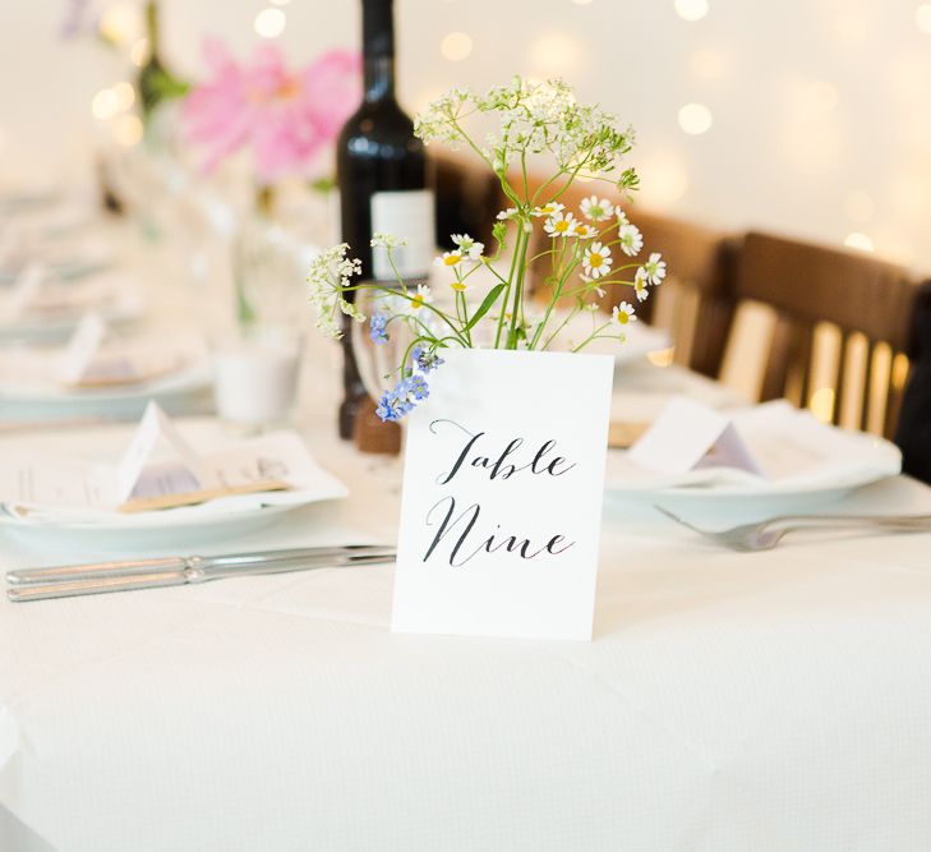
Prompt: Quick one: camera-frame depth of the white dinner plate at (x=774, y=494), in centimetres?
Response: 126.1 centimetres

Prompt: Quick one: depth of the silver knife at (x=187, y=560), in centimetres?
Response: 117.8 centimetres

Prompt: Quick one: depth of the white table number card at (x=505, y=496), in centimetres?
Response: 107.5 centimetres

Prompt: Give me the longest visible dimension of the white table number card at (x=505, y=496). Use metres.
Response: 0.155 metres

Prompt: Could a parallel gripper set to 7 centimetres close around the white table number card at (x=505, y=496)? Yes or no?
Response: no

